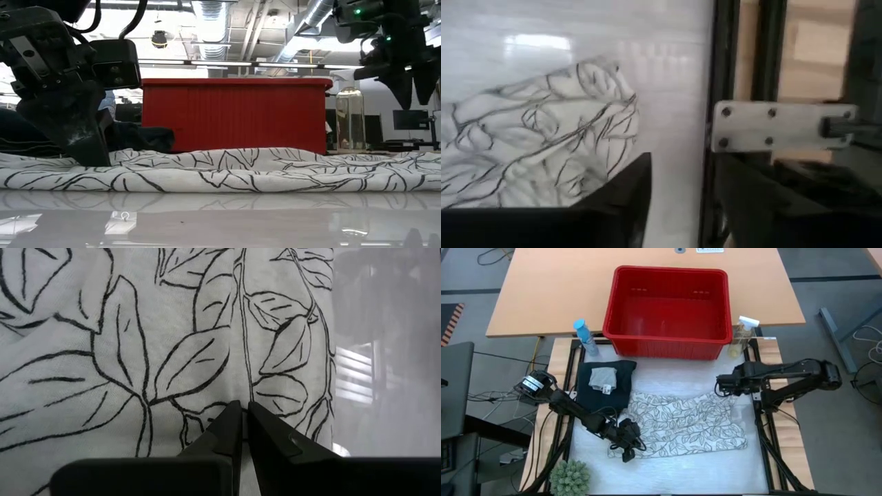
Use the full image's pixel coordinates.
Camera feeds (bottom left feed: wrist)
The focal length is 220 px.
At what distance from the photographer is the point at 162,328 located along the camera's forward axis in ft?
0.318

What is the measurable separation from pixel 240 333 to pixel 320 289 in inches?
2.57

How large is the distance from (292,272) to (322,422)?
8.8cm

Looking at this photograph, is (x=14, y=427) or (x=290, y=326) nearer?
(x=14, y=427)

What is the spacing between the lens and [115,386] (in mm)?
89

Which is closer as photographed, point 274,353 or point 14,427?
point 14,427

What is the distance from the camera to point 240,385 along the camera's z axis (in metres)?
0.108

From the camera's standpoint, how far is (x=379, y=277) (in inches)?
6.59

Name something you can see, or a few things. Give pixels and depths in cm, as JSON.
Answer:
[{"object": "printed fabric", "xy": [172, 351], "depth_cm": 9.8}]

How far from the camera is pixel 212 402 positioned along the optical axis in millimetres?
102

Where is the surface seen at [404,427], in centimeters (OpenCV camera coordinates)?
(12.9, 3.7, 15.7)

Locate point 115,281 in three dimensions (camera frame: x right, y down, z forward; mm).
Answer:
(-45, -39, 93)

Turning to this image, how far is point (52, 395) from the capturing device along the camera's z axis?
81 millimetres

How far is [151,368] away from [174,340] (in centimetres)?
1.6

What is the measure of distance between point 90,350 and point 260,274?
9.1cm

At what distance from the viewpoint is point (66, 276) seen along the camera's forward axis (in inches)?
3.43

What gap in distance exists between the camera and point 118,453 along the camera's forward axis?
8.8 cm

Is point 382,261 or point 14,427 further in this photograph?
point 382,261
